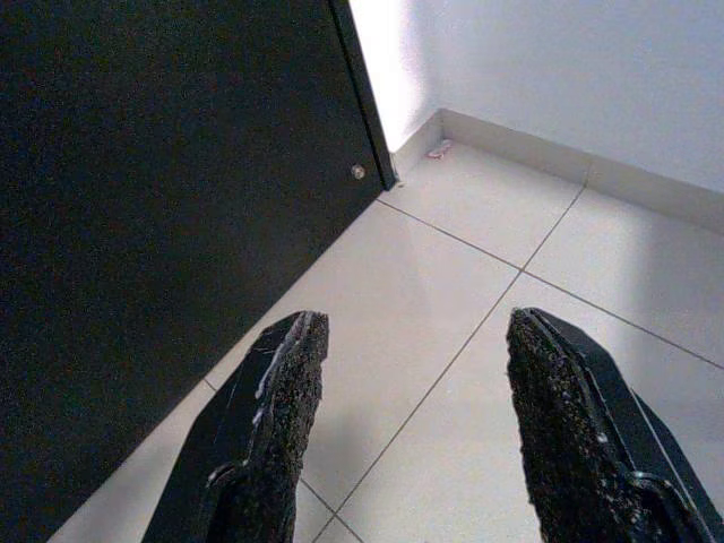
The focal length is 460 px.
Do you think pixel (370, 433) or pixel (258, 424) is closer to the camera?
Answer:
pixel (258, 424)
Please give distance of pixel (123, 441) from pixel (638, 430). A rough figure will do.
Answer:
1.01 m
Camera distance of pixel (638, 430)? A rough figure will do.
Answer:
0.07 m
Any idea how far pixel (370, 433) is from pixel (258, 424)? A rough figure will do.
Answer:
0.81 m
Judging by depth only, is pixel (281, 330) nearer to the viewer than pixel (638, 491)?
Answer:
no
